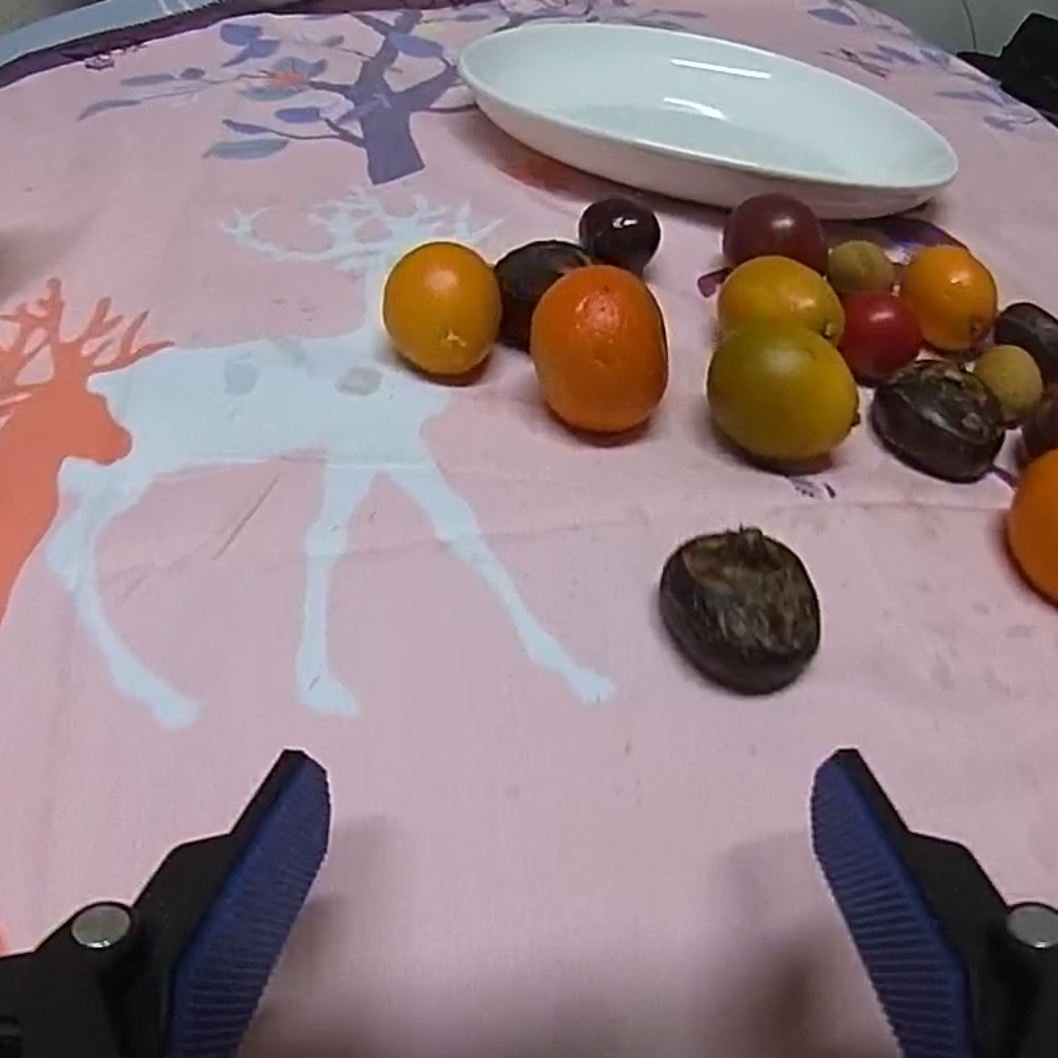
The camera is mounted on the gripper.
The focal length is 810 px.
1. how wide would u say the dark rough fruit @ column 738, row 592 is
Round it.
approx. 0.03 meters
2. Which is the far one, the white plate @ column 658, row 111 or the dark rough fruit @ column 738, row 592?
the white plate
